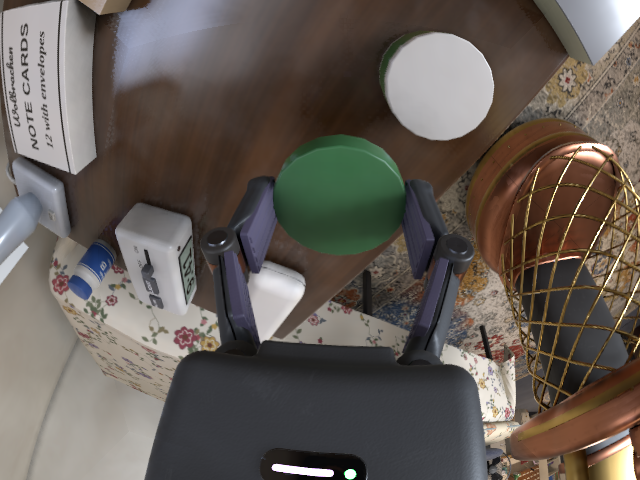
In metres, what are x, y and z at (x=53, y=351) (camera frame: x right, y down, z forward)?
(-1.337, 0.559, 0.887)

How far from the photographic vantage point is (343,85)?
16.9 centimetres

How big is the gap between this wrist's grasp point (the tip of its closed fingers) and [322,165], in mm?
25

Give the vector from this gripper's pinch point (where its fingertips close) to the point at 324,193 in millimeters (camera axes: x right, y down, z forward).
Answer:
(-7, -6, -5)

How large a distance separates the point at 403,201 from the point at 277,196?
0.060 meters

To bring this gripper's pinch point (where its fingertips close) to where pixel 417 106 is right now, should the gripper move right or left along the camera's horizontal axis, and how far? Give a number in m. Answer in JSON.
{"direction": "right", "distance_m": 0.044}

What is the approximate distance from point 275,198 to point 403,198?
6.1 centimetres

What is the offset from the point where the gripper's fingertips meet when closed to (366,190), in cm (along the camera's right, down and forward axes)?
(1.2, -0.8, -0.9)

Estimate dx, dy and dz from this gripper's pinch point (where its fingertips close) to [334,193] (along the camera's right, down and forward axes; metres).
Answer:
(-0.002, -0.006, -0.006)

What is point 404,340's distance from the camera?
3.052 ft

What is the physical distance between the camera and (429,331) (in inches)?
3.02

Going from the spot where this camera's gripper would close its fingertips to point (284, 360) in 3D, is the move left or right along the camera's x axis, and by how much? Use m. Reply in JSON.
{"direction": "left", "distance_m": 0.017}

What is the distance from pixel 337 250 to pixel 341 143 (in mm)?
61

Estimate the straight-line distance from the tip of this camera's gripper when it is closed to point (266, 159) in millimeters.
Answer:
105

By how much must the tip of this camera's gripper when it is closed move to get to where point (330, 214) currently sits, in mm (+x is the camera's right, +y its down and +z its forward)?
(-4, 3, 3)

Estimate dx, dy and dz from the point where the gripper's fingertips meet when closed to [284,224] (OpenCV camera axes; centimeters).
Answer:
(-2.7, 0.7, 1.0)

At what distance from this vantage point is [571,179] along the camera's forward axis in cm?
52.1

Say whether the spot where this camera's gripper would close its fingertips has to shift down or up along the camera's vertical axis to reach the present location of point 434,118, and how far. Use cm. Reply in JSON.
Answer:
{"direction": "up", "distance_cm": 5.3}

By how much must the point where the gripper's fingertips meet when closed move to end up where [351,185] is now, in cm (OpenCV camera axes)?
(0.5, -1.0, -1.0)

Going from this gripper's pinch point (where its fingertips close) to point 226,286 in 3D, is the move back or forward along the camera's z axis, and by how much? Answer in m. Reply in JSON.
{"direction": "back", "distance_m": 0.048}
